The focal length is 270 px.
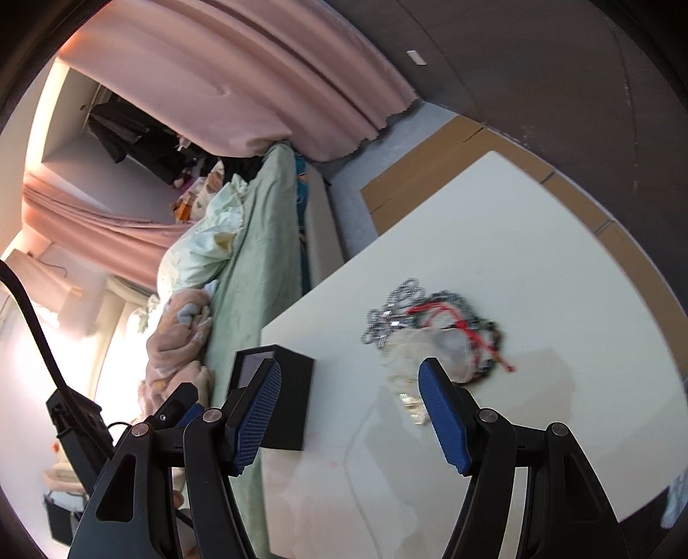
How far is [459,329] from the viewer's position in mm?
194

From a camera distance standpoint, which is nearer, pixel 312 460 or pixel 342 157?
pixel 312 460

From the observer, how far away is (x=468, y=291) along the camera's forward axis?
211 millimetres

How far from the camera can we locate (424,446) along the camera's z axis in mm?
179

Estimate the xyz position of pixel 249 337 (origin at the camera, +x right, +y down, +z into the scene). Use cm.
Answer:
(-18.6, 7.8, 47.3)

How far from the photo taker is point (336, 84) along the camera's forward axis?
3.579ft

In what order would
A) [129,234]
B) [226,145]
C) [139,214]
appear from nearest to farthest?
[226,145] → [129,234] → [139,214]

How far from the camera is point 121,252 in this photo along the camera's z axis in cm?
158.6

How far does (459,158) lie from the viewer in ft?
2.930

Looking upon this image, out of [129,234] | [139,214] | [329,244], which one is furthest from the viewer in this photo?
[139,214]

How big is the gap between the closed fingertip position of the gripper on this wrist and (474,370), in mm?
105

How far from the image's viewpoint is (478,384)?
17.3cm

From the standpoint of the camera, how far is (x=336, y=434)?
9.60 inches

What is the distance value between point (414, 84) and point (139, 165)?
2.497 m

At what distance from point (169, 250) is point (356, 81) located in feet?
5.172

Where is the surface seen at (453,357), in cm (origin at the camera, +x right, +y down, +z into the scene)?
(8.0, 4.6, 18.5)

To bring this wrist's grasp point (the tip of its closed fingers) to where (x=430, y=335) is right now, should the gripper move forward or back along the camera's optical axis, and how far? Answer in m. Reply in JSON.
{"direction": "forward", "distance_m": 0.070}

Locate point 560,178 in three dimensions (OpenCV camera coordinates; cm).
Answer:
(64.7, -35.6, 54.9)

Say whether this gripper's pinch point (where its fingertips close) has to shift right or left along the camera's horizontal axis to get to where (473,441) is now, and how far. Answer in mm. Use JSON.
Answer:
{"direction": "right", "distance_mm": 37}

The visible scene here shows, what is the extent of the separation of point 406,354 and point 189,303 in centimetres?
65.3

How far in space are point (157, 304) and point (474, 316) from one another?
7.801ft

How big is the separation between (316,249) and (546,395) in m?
0.760

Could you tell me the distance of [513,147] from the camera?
713 mm

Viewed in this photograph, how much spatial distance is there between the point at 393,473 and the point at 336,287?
233mm

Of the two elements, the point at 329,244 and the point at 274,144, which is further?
the point at 274,144

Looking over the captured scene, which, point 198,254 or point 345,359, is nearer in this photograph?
point 345,359

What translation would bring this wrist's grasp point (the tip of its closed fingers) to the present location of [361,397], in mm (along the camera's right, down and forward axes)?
(12, 62, 116)
